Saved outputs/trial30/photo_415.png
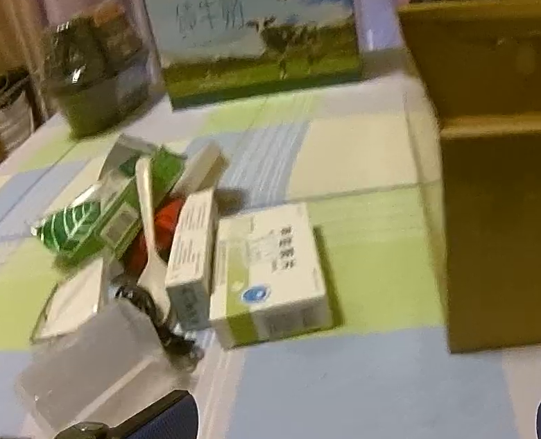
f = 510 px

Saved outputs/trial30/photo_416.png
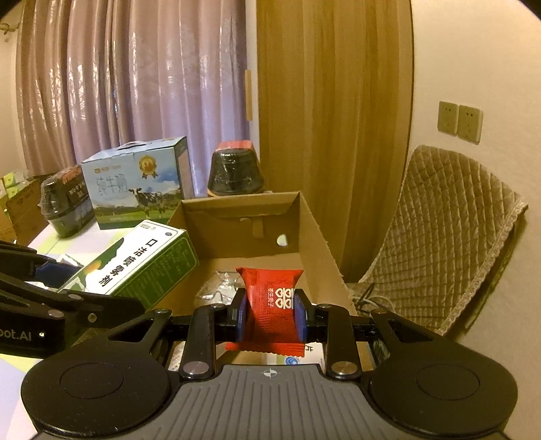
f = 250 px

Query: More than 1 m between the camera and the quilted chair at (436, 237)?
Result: No
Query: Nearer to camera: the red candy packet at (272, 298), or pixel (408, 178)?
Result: The red candy packet at (272, 298)
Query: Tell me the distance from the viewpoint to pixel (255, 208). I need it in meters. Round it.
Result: 0.43 m
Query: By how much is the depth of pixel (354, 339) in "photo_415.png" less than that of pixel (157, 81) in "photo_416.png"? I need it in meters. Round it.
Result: 0.89 m
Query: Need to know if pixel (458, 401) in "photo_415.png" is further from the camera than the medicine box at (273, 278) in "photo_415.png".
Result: No
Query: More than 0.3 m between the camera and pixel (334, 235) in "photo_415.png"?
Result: Yes
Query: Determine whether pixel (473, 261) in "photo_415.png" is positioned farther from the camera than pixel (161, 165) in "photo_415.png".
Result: No
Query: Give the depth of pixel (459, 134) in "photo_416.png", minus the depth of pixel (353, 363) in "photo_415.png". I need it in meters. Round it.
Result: 0.21 m
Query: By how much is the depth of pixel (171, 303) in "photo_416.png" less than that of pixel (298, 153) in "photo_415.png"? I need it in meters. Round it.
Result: 0.20 m
